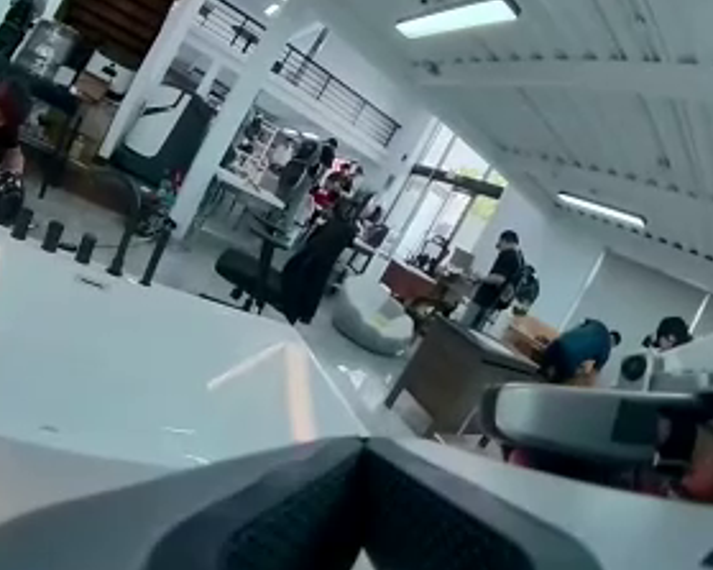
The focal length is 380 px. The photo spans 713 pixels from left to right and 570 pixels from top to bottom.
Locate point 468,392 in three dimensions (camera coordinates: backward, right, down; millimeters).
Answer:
(-2166, 650, 629)

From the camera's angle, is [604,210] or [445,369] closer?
[445,369]

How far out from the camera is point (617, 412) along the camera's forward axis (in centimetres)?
14.7

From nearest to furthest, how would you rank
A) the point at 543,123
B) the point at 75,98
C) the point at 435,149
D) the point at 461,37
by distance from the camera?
1. the point at 75,98
2. the point at 461,37
3. the point at 543,123
4. the point at 435,149

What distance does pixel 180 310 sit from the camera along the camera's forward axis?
1096 mm

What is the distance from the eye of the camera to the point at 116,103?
314.4cm

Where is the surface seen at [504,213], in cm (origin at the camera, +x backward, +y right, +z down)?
(-467.0, 189.3, -89.9)

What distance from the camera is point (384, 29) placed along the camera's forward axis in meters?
3.25

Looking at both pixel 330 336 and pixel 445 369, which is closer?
pixel 445 369

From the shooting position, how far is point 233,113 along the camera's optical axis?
3.16 m

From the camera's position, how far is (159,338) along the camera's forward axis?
1.01m

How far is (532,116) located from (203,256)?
11.193ft

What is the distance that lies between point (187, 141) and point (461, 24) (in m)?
2.65

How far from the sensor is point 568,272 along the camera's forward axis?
4393mm

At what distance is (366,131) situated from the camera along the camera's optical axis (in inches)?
201.53

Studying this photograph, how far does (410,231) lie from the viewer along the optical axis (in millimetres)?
4875

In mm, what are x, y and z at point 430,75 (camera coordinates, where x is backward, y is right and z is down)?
(-3542, 758, -2124)

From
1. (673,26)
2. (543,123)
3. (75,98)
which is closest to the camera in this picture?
(673,26)

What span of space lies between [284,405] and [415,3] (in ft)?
10.15

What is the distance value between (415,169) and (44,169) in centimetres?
403.1

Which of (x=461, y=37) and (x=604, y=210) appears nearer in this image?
(x=461, y=37)

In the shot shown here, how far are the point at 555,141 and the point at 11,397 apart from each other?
453.0 cm

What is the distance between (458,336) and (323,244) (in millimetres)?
959
